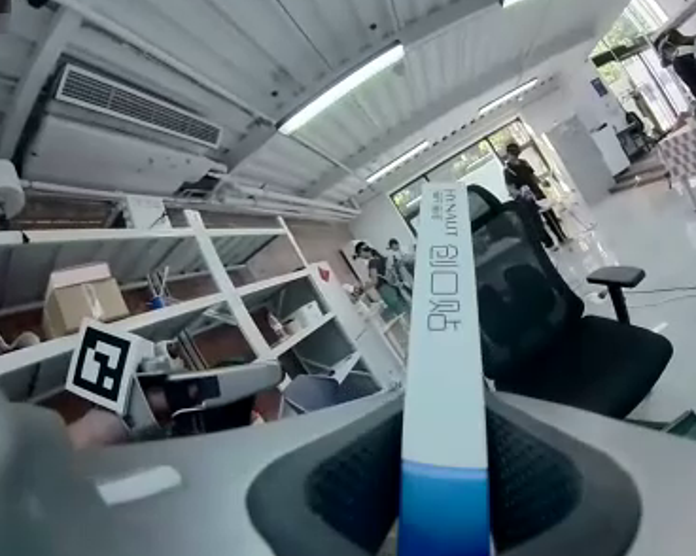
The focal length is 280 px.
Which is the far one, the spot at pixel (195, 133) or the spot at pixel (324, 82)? Looks like the spot at pixel (324, 82).
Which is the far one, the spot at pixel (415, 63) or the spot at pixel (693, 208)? Looks like the spot at pixel (415, 63).
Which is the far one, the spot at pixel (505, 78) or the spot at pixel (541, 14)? Looks like the spot at pixel (505, 78).
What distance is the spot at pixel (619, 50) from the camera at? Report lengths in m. Its depth is about 2.32m.
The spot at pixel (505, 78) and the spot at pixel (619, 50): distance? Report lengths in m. Best guess: 2.29m.
